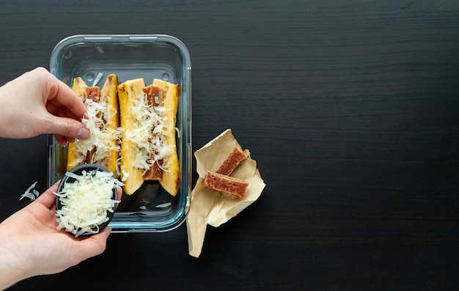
### Grasp planning: width of the glass baking dish at (127, 68) (mm)?
171

### Can you estimate how long the crumpled paper wrapper at (215, 199) is (mm)?
145

### What's the range from the camera to the grated cheese in bowl at (86, 199) (mm)?
651

### Does the small black bowl at (72, 179) stretch wider than 30mm? Answer yes or no.
yes

